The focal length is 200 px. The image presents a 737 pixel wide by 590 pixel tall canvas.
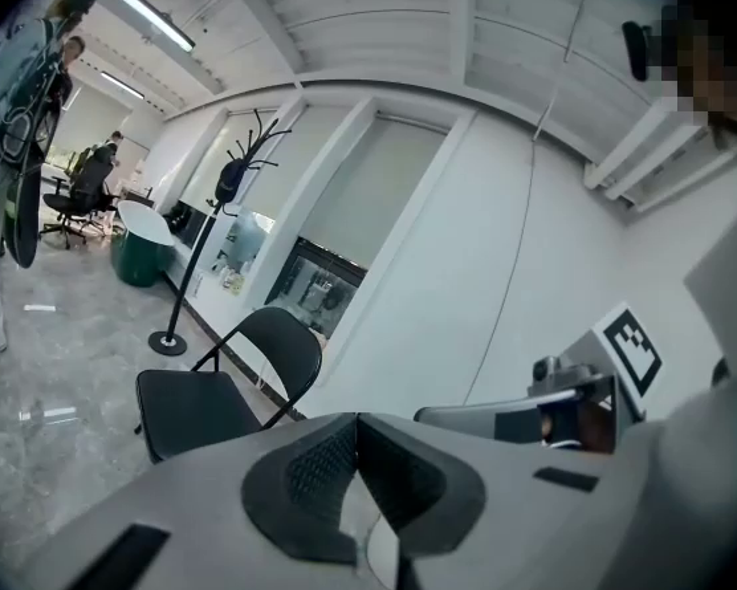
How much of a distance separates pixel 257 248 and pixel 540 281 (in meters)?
2.279

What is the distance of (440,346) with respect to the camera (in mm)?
1070

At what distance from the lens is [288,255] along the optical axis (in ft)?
5.247

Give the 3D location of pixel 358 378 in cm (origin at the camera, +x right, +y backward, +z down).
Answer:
(-5.7, -115.3, 51.1)

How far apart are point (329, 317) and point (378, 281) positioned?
0.629m

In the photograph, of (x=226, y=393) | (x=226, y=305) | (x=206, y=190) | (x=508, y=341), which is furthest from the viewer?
(x=206, y=190)

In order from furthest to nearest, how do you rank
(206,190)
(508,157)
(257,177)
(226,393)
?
(206,190) → (257,177) → (508,157) → (226,393)

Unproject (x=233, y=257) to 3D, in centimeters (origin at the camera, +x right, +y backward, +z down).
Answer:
(-143.9, -188.2, -42.5)

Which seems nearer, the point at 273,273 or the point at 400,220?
the point at 400,220

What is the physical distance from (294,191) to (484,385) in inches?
71.76

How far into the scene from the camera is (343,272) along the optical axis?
5.028ft

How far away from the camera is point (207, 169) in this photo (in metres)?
2.056

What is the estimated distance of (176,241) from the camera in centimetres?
191.5

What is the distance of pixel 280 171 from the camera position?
1664 mm

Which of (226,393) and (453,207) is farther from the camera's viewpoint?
(453,207)

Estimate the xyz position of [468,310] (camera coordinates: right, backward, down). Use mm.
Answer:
(560, -1060, 83)

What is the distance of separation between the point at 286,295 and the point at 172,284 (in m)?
1.459

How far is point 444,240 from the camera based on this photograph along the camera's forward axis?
1143 mm

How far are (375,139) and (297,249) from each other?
118.7 cm

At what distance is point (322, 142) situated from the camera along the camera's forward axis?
160.0 cm

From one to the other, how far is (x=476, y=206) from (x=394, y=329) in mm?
912

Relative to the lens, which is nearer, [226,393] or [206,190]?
[226,393]

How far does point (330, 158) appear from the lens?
1.439 meters
